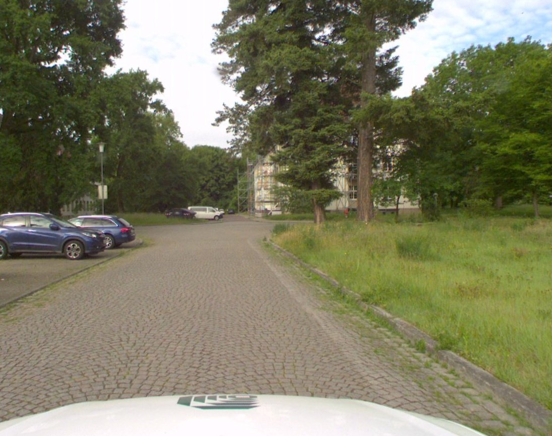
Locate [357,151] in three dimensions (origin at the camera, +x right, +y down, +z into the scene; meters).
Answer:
(5.10, -4.33, 33.29)

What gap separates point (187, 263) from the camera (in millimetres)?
14025

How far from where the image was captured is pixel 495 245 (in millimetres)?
14860

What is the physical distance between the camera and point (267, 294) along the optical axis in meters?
9.11

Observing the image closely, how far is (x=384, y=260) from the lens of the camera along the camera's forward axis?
11951 millimetres

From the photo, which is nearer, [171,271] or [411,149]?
[171,271]

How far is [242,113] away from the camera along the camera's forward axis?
3216 centimetres

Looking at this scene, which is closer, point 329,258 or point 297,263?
point 329,258

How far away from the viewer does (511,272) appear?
1031 cm

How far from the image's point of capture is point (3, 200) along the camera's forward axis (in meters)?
50.1

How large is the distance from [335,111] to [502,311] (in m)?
23.1

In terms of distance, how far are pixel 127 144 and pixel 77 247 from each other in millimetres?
55655

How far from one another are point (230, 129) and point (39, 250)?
60.4 feet

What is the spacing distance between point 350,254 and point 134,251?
391 inches

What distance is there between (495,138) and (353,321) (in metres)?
36.8

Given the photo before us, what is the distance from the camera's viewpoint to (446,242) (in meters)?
15.4

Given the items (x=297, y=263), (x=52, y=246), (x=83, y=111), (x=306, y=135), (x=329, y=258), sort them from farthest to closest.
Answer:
1. (x=83, y=111)
2. (x=306, y=135)
3. (x=52, y=246)
4. (x=297, y=263)
5. (x=329, y=258)

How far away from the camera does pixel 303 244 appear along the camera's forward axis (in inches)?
686

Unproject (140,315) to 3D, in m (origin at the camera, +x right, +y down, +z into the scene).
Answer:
(-1.98, 1.39, 6.88)

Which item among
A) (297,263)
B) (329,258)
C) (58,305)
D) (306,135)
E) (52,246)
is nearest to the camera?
(58,305)

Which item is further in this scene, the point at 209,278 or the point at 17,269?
the point at 17,269

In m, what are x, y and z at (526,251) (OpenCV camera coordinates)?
(5.99, 0.80, 12.96)

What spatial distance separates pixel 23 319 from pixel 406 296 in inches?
225
